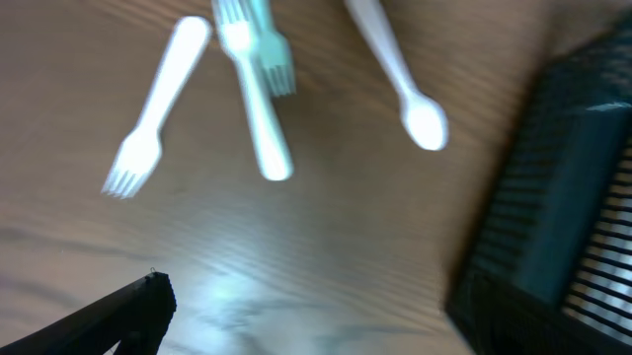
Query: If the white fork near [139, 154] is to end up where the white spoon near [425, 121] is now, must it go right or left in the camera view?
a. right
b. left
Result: a. right
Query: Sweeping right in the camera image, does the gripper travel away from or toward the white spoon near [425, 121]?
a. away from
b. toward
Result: b. toward
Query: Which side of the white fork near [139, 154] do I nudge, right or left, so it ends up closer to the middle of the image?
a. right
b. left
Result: b. left
